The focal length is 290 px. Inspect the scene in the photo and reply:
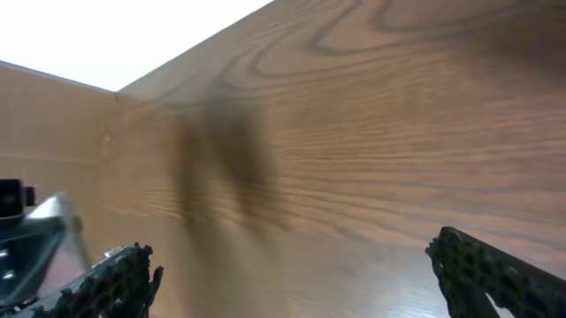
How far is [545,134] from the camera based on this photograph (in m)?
0.222

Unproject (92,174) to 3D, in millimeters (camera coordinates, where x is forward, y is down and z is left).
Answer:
(807, 48, 533)

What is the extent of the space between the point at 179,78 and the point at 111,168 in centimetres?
37.5

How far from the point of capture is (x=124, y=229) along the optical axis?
69.4 cm

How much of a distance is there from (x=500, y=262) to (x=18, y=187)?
0.412m

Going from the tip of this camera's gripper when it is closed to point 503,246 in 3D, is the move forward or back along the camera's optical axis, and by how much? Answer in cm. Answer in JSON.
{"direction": "forward", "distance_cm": 13.4}

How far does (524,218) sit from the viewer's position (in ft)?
0.732

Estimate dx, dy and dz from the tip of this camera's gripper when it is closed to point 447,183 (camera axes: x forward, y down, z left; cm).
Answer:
(16.6, -1.1, -15.3)

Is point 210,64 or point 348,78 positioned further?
point 210,64

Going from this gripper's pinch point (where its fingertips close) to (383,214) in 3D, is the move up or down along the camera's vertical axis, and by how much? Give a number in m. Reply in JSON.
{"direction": "down", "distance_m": 0.024}

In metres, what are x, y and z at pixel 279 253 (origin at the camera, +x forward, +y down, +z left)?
(0.376, 0.125, 0.002)

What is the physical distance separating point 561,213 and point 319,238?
8.41 inches

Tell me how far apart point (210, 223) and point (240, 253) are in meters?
0.086

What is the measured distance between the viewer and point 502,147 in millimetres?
238

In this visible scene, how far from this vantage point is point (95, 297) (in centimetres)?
7.1

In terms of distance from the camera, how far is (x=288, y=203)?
0.376 meters

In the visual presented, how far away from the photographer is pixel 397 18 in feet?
1.020

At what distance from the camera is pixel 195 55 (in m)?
0.577

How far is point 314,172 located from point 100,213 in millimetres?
726

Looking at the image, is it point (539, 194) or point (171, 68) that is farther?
point (171, 68)

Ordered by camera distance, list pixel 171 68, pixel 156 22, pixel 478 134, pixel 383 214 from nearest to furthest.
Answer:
pixel 478 134
pixel 383 214
pixel 156 22
pixel 171 68

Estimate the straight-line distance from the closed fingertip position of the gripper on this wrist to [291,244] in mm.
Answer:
281

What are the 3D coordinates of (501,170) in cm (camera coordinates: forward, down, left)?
(23.6, 1.1, -18.4)

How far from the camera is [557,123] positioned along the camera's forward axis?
21.8cm

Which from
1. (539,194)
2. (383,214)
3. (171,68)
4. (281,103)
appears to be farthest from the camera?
(171,68)

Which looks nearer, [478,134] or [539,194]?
[539,194]

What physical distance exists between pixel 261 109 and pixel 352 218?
0.211 m
